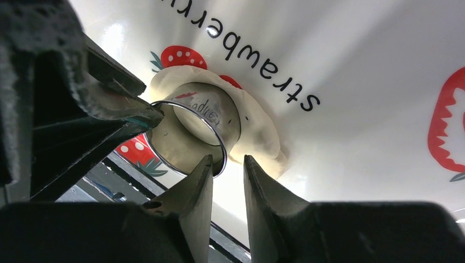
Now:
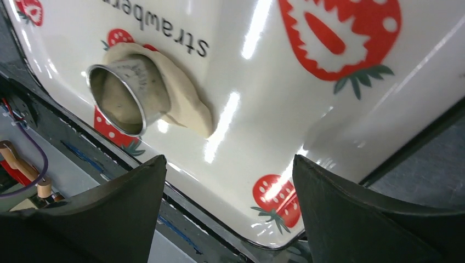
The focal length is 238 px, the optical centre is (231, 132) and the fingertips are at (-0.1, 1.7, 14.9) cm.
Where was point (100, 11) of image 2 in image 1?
[164, 20]
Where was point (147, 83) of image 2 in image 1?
[221, 122]
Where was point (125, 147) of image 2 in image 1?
[141, 165]
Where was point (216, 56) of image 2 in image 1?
[326, 117]
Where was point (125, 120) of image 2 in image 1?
[169, 149]
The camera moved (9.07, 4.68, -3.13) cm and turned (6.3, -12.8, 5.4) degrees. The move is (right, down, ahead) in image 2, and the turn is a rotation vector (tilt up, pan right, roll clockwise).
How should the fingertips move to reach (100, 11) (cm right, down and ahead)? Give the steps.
In image 1: (164, 20)
Lens distortion: small
Without the rotation = (164, 20) rotated by (-6.3, 12.8, -5.4) degrees = (212, 58)
Disparity in x = 212 - 100 = 112 px
Pixels from centre = 212 - 231 = -19 px
Depth = (focal length * move right - pixels from centre * move ahead) / disparity = (238 * 9.07 - (-19) * (-3.13)) / 112 = (2158.66 - 59.47) / 112 = 2099.19 / 112 = 18.7 cm
Right of the camera: about -10.4 cm
Down from the camera: about -9.6 cm
Offset = (right, down, depth) - fingertips = (-10.4, -9.6, 18.7) - (-0.1, 1.7, 14.9) = (-10.3, -11.3, 3.8) cm
Between the fingers? no
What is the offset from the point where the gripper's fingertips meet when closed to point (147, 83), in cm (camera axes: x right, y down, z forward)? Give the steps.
In image 1: (221, 122)
Lens distortion: small
Without the rotation = (221, 122) rotated by (-6.3, 12.8, -5.4) degrees = (275, 147)
Disparity in x = 275 - 147 = 128 px
Pixels from centre = 275 - 231 = 44 px
Depth = (focal length * move right - pixels from centre * move ahead) / disparity = (238 * 9.07 - 44 * (-3.13)) / 128 = (2158.66 - (-137.72)) / 128 = 2296.38 / 128 = 17.9 cm
Right of the camera = (x - centre x) * depth / focal length = (147 - 231) * 17.9 / 238 = -6.3 cm
Down from the camera = (y - centre y) * depth / focal length = (83 - 132) * 17.9 / 238 = -3.7 cm
Offset = (right, down, depth) - fingertips = (-6.3, -3.7, 17.9) - (-0.1, 1.7, 14.9) = (-6.2, -5.4, 3.0) cm
Between the fingers? no
